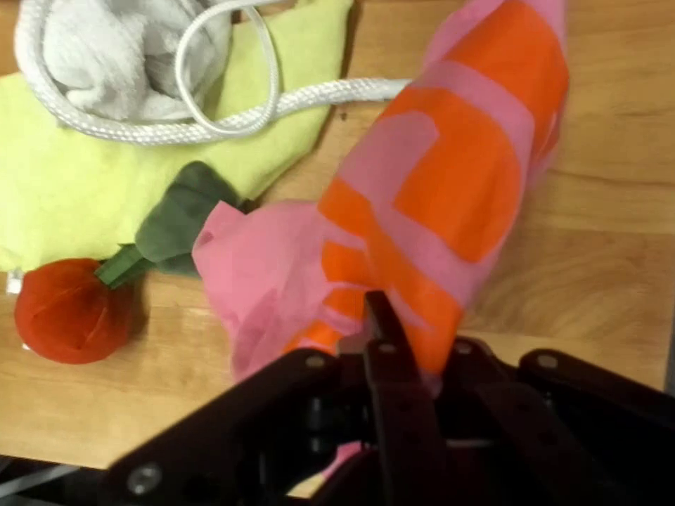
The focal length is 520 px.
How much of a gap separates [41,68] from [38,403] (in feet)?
0.96

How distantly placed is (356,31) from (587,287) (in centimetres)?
24.4

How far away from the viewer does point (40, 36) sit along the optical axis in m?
0.30

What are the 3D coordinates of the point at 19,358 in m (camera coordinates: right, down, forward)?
(-0.278, 0.092, 0.433)

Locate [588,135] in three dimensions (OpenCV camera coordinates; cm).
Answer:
(17.0, -8.0, 36.5)

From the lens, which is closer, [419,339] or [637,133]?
[419,339]

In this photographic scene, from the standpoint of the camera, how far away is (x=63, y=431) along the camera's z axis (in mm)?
436

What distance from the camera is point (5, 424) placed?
0.44 m

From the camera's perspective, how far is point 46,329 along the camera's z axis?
0.34 metres

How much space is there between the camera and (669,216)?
0.37 m

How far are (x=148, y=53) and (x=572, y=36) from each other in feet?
0.91

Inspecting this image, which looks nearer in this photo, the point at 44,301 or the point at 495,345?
the point at 44,301

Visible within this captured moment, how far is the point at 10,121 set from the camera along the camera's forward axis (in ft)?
1.32

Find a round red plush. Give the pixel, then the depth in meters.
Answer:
[71, 312], 0.347 meters

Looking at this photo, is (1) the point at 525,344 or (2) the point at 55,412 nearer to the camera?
(1) the point at 525,344

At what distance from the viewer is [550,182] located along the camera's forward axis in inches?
14.61

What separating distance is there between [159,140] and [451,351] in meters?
0.28

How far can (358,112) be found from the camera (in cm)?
37.8
